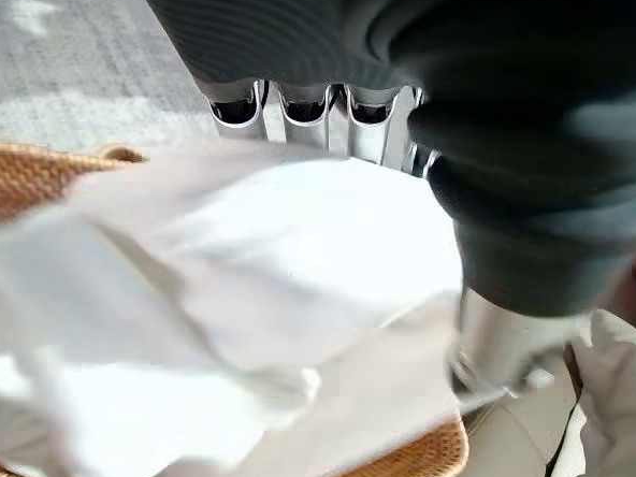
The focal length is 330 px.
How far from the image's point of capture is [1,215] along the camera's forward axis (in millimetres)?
261

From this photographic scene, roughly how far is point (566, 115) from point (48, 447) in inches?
9.13

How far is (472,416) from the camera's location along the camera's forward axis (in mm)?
356

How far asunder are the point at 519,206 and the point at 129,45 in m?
0.748

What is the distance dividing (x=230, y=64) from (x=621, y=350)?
2.062 ft

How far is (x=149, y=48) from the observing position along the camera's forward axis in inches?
25.32

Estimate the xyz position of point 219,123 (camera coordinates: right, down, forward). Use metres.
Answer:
(-0.035, -0.041, 0.123)

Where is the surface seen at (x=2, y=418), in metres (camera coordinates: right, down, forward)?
(-0.156, 0.089, 0.163)

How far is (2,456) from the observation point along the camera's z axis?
0.171 meters

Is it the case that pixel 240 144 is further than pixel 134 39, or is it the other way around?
pixel 134 39

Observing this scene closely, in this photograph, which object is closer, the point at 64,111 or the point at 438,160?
the point at 438,160

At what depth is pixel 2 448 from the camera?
169 millimetres

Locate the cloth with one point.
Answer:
(216, 307)

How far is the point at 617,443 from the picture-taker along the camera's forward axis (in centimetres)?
35.6

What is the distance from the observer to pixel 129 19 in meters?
0.650

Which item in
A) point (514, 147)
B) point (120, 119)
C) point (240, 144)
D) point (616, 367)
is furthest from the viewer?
point (120, 119)

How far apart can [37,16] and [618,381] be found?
997 millimetres

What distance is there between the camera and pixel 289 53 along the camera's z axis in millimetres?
76
